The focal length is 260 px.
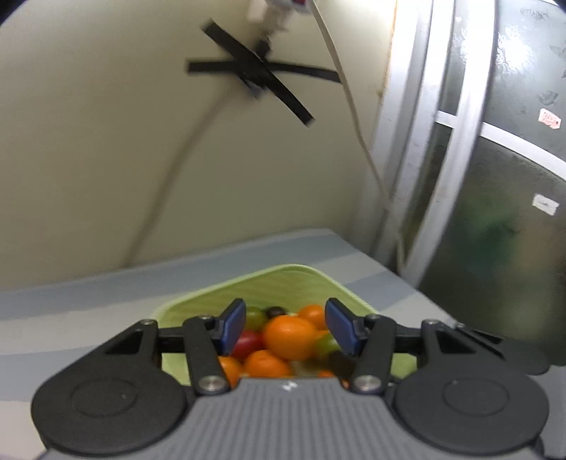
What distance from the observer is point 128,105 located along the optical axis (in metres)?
0.24

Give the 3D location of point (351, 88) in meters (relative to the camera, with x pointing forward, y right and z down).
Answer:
(0.386, 0.104, -0.263)

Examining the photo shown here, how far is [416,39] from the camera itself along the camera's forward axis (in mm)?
336

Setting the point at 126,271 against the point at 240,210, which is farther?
the point at 240,210

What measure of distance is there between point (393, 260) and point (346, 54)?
1.365ft

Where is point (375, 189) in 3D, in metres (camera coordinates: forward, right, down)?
(0.496, 0.169, -0.105)

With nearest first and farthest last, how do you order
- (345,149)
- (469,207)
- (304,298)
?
(304,298)
(469,207)
(345,149)

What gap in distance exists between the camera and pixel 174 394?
0.167 ft

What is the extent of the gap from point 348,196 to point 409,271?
19.0cm

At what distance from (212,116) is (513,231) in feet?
1.47

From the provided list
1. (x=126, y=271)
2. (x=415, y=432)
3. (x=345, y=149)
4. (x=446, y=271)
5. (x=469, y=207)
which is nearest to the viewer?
(x=415, y=432)

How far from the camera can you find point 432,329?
8.5cm

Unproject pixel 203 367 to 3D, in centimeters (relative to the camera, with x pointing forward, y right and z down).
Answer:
(6.7, -2.4, 3.5)

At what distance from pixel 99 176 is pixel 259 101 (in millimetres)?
233

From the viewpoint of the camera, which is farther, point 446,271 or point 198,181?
point 446,271

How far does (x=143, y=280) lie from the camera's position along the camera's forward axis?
11.60 inches

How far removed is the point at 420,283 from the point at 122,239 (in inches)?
19.46

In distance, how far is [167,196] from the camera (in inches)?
12.85

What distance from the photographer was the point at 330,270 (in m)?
0.35

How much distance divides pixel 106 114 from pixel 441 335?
0.36 metres

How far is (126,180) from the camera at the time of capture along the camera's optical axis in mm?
282

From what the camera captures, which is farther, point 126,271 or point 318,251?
point 318,251

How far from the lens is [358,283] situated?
1.083 feet
